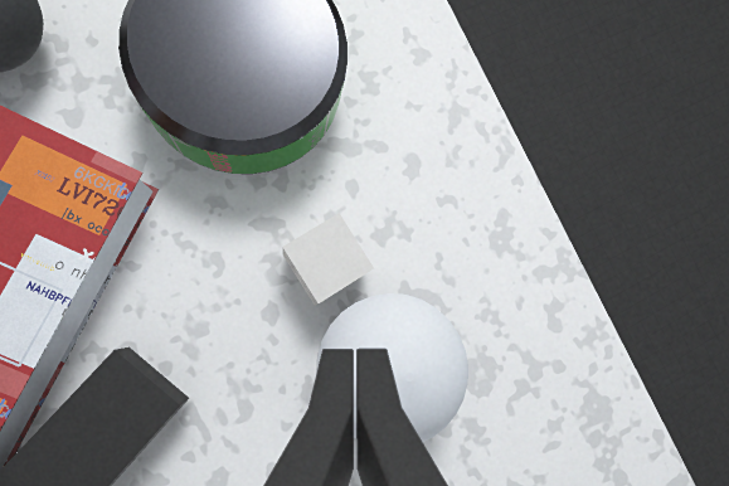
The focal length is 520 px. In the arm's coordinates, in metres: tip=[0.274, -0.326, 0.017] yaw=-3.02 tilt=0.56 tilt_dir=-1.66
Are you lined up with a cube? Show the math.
Cube: pixel (326, 258)
Spot straight below the gripper: (342, 367)
Offset right in the picture ≈ -0.003 m
Offset up in the picture ≈ 0.040 m
Picture right, in the arm's axes = (cos(yaw), sin(yaw)) = (cos(-3.02), sin(-3.02)) = (-0.993, -0.121)
Picture up, in the arm's axes = (-sin(yaw), cos(yaw)) = (0.121, -0.993)
Move = offset right × picture right + offset up × picture up = -0.003 × (-0.993, -0.121) + 0.040 × (0.121, -0.993) = (0.008, -0.039) m
Goal = tip + move = (0.274, -0.326) + (0.008, -0.039) = (0.282, -0.365) m
Length of the move = √(0.008² + (-0.039)²) = 0.040 m
Lined up (within 0.02 m)? 0.040 ≥ 0.02, so no
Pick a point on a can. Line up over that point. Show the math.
Can: pixel (234, 61)
Spot straight below the gripper: (342, 367)
Offset right in the picture ≈ -0.039 m
Offset up in the picture ≈ 0.112 m
Picture right, in the arm's axes = (cos(yaw), sin(yaw)) = (cos(-3.02), sin(-3.02)) = (-0.993, -0.121)
Picture up, in the arm's axes = (-sin(yaw), cos(yaw)) = (0.121, -0.993)
Move = offset right × picture right + offset up × picture up = -0.039 × (-0.993, -0.121) + 0.112 × (0.121, -0.993) = (0.052, -0.106) m
Goal = tip + move = (0.274, -0.326) + (0.052, -0.106) = (0.326, -0.432) m
Length of the move = √(0.052² + (-0.106)²) = 0.118 m
Lined up before the move (within 0.02 m)? 0.118 ≥ 0.02, so no
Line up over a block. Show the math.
Block: pixel (81, 451)
Spot straight below the gripper: (342, 367)
Offset right in the picture ≈ -0.090 m
Offset up in the picture ≈ -0.030 m
Picture right, in the arm's axes = (cos(yaw), sin(yaw)) = (cos(-3.02), sin(-3.02)) = (-0.993, -0.121)
Picture up, in the arm's axes = (-sin(yaw), cos(yaw)) = (0.121, -0.993)
Move = offset right × picture right + offset up × picture up = -0.090 × (-0.993, -0.121) + (-0.030) × (0.121, -0.993) = (0.086, 0.041) m
Goal = tip + move = (0.274, -0.326) + (0.086, 0.041) = (0.360, -0.285) m
Length of the move = √(0.086² + 0.041²) = 0.095 m
Lined up before the move (within 0.02 m)? 0.095 ≥ 0.02, so no
